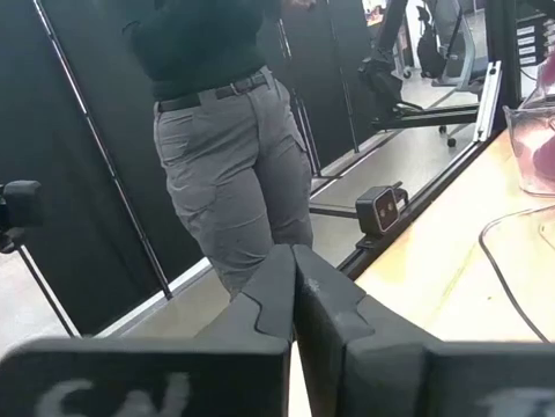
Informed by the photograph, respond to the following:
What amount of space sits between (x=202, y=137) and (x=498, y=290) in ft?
1.97

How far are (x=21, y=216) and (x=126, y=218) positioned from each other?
1842 millimetres

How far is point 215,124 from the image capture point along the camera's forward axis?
0.78 metres

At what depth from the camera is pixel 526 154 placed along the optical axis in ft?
1.59

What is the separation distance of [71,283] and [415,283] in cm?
206.2

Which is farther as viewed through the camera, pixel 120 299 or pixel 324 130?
pixel 324 130

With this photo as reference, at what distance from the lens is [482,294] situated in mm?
345

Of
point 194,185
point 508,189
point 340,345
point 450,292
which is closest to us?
point 340,345

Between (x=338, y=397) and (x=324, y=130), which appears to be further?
(x=324, y=130)

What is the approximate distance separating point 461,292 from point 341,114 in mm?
3394

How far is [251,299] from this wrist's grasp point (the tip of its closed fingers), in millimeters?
39

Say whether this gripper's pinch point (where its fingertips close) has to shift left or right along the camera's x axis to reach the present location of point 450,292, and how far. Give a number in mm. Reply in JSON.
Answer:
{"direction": "right", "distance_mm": 158}

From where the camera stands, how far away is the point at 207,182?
79.4cm

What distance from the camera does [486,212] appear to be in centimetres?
47.1

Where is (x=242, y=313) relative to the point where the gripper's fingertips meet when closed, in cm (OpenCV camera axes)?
(-1.1, 0.0, -4.3)

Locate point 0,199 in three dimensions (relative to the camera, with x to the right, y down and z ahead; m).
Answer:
(-0.342, -0.011, 0.442)

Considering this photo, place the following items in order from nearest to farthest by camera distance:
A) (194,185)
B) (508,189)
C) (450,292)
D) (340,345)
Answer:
(340,345) → (450,292) → (508,189) → (194,185)

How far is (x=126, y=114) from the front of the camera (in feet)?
7.09

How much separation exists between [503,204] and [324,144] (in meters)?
3.08

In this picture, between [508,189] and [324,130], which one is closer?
[508,189]

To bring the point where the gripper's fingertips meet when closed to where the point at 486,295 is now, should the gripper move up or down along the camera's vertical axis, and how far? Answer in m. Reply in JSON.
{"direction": "down", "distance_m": 0.058}

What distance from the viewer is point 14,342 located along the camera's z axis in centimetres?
199.9

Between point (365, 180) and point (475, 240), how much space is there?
283.9 cm

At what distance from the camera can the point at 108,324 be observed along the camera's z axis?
2.14 metres

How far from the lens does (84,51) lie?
1.96 metres

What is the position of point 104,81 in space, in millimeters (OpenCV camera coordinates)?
(-970, -710, 2049)

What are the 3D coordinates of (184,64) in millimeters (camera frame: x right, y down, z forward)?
(-187, -288, 743)
